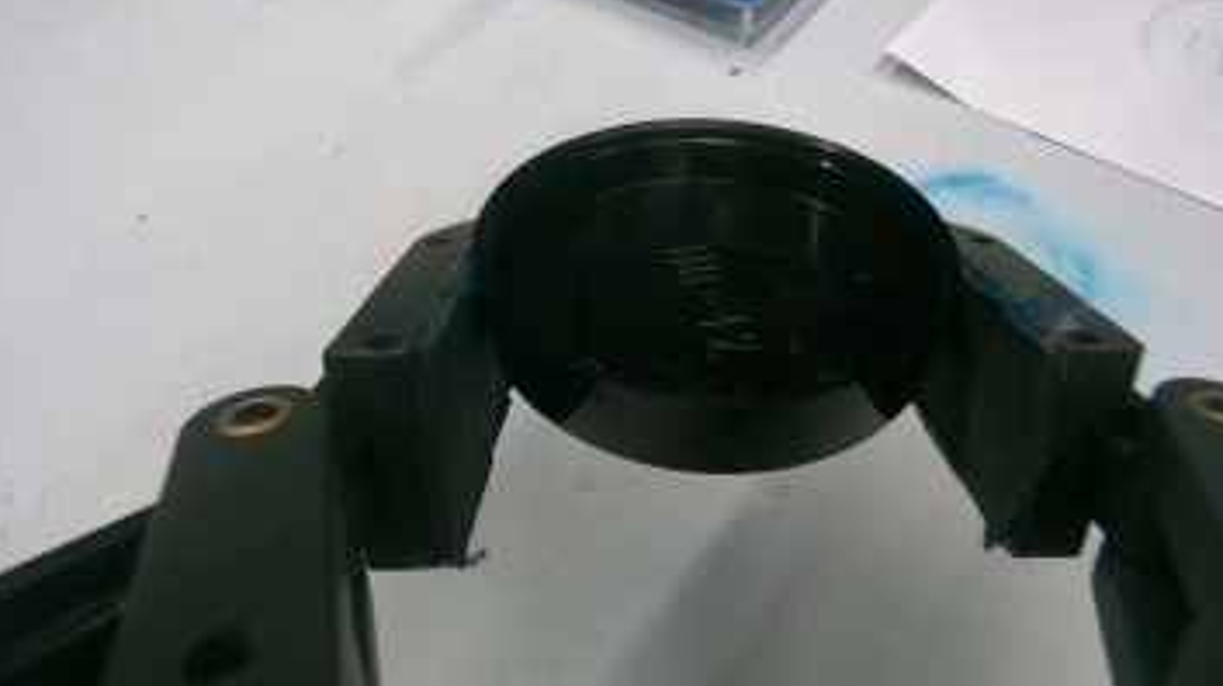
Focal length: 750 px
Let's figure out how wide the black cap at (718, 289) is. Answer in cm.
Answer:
approx. 5.3 cm
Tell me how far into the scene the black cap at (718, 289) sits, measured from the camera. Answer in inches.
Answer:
approx. 3.7 in
